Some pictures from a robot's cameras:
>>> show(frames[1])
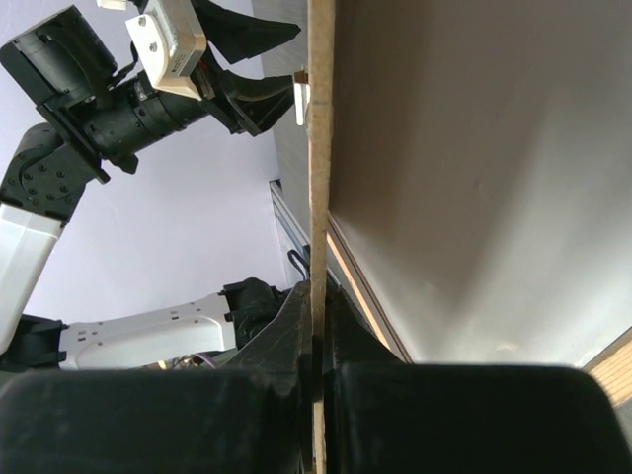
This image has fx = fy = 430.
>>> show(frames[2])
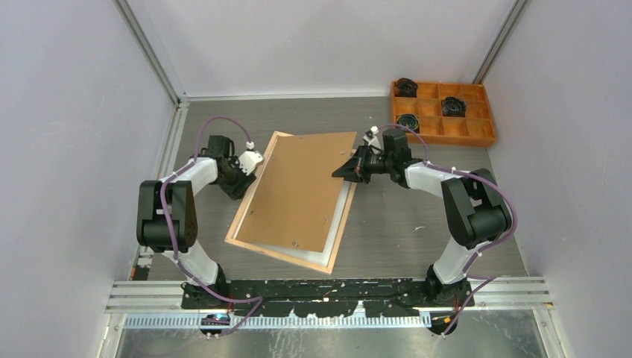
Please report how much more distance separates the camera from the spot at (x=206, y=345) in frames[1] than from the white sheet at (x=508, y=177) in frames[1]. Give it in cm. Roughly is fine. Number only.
32

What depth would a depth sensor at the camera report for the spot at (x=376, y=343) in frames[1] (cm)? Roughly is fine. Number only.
9

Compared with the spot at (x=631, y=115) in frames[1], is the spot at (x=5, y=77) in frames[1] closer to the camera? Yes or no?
No.

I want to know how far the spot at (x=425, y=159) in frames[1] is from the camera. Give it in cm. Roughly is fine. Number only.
28

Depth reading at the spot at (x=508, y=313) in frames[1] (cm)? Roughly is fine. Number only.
24

